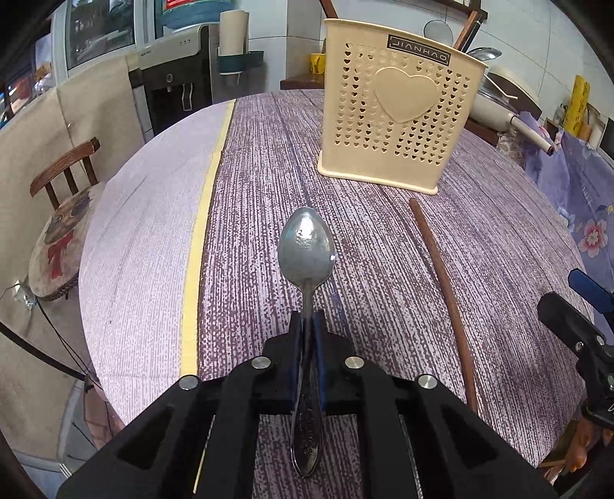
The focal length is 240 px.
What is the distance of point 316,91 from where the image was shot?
50.0 cm

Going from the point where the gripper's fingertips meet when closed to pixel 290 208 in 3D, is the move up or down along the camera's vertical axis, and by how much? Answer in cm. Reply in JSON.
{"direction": "up", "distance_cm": 7.5}

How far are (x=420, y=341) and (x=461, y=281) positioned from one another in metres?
0.066

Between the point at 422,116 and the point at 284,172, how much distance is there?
0.476 ft

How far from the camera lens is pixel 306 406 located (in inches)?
3.98

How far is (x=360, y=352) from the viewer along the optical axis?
12.0cm

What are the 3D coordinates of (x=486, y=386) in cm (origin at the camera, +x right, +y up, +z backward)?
(11.4, -8.3, -10.1)

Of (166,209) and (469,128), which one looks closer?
(166,209)

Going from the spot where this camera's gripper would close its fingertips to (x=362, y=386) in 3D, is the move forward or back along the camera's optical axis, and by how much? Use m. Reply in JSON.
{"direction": "back", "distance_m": 0.066}

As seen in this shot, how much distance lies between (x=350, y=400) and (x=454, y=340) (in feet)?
0.336

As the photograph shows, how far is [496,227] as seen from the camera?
0.199m

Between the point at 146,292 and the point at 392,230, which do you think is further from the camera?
the point at 392,230

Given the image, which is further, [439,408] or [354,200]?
[354,200]

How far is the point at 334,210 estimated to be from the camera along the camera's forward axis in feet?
0.635

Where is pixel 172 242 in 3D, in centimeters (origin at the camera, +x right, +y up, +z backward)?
(-10.6, 1.2, -16.3)

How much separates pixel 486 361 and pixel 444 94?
208 mm

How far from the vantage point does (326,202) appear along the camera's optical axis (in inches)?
7.82

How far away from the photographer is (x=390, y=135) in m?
0.181

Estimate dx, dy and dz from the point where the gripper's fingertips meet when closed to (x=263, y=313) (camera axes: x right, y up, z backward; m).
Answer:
(-0.026, 0.002, -0.003)

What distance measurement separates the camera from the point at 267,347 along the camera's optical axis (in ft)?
0.287

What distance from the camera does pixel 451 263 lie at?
6.42 inches

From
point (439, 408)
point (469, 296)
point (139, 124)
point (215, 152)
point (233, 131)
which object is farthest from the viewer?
point (139, 124)

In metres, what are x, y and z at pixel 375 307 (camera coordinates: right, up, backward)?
(0.042, -0.031, -0.139)

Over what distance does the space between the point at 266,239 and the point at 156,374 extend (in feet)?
0.388

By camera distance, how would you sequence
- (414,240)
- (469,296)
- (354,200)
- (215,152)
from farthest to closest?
(215,152) → (354,200) → (414,240) → (469,296)

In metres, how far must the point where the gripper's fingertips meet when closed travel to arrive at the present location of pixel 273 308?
0.021
